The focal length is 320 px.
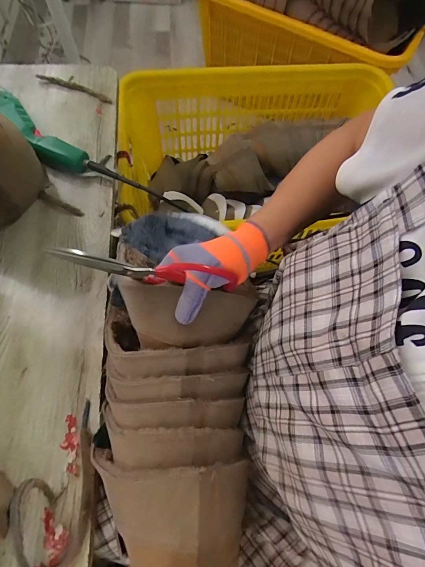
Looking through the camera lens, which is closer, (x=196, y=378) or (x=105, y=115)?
(x=196, y=378)

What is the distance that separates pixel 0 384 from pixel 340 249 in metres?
0.431

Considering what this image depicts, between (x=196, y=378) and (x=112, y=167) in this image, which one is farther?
(x=112, y=167)

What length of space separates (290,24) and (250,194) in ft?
1.658

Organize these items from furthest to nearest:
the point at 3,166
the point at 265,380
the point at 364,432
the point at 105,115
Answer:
the point at 105,115 → the point at 3,166 → the point at 265,380 → the point at 364,432

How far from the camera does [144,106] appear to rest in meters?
0.921

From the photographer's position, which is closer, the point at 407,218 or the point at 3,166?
the point at 407,218

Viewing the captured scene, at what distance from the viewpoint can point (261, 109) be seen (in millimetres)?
999

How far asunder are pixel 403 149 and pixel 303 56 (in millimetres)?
1029

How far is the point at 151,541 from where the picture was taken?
0.906ft

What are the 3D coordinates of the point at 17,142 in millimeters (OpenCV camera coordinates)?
(-273, -197, 441)

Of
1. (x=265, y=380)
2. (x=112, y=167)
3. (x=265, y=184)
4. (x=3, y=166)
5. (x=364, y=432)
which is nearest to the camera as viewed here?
(x=364, y=432)

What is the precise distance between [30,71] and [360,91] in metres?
0.852

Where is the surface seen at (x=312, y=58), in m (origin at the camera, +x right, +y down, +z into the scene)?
(0.334, -0.749, 1.053)

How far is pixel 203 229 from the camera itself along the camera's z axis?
0.490 meters

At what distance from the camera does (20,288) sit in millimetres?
457

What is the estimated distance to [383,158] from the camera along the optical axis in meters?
0.285

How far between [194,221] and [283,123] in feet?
2.153

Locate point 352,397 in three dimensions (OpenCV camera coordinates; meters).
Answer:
(0.088, 0.072, 0.200)

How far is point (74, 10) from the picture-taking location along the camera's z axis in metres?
1.813

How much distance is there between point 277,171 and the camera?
94.9 cm

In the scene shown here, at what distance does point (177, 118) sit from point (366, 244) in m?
0.916

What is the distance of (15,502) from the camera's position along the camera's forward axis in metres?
0.311
